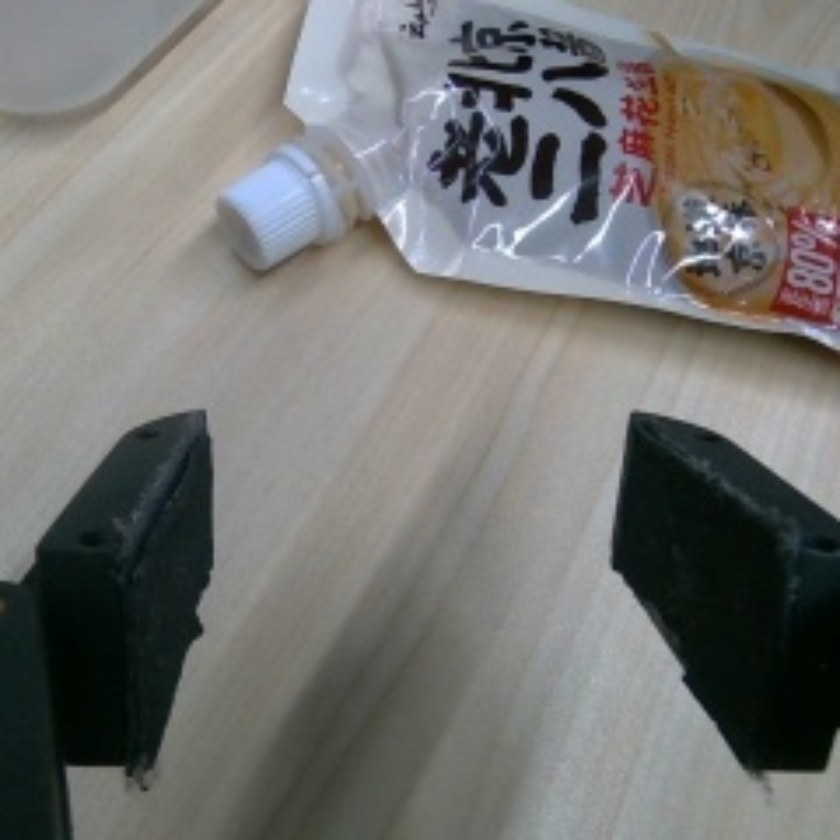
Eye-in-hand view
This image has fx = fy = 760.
### Suppose the fingers open to 0.5 inches. Is the white cap at (x=281, y=215) narrow enough to slip between them? Answer yes or no.
no

### Which side of the image would the white cap at (x=281, y=215) move toward on its way to the packet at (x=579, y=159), the left or the right?
right

